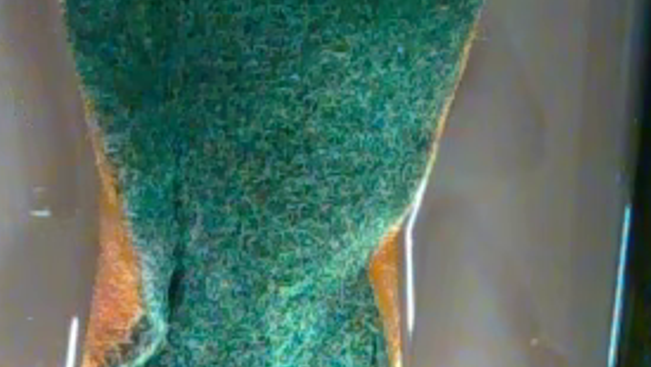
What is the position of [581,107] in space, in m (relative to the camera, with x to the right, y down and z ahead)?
(0.044, -0.013, 0.129)

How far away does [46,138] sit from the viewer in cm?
12.4

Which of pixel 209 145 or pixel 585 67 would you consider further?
pixel 585 67

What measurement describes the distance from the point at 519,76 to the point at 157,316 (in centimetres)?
6.8

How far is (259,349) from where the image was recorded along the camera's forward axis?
10.9 centimetres

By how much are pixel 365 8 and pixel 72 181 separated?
6.2 centimetres

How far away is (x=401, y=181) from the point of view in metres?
0.103

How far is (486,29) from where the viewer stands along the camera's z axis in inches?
4.79

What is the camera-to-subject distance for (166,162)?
0.098 metres

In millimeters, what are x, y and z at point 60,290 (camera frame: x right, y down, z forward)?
(-46, 18, 136)

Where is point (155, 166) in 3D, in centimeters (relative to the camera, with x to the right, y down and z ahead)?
(-2.2, -0.2, 9.8)

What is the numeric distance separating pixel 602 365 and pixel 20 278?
0.359ft

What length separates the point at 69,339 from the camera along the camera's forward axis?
14.0 cm

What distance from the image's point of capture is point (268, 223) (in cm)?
10.2

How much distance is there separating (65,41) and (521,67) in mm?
73

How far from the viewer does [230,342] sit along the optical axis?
0.353 feet

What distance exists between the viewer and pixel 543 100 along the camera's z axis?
0.128 meters

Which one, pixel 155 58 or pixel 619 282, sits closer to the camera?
pixel 155 58

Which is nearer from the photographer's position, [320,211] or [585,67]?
[320,211]

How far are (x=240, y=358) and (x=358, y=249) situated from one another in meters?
0.022
